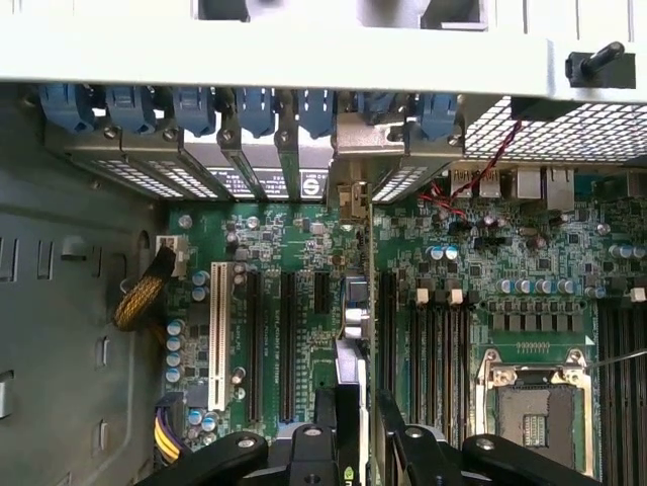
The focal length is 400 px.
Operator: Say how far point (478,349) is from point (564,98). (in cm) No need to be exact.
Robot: 18 centimetres.
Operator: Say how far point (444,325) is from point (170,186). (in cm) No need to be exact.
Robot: 18 centimetres.
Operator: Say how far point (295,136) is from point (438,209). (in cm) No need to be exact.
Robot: 14 centimetres.
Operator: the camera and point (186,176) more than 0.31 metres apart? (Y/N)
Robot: N.
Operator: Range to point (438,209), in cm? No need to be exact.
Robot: 26 centimetres.
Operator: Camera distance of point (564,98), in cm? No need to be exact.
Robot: 11 centimetres.
